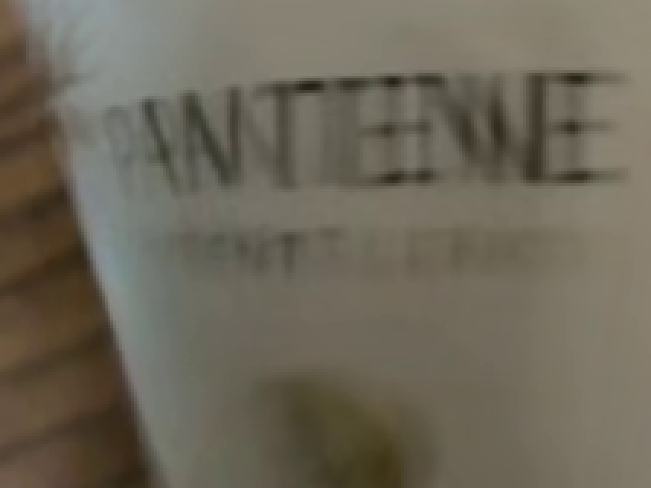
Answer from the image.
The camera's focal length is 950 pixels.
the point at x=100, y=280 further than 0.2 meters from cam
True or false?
False

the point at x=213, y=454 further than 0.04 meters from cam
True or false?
True

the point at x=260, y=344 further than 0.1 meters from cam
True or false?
False

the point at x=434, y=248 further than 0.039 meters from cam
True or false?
True

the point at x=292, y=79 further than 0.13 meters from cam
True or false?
False

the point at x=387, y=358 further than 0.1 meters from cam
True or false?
False

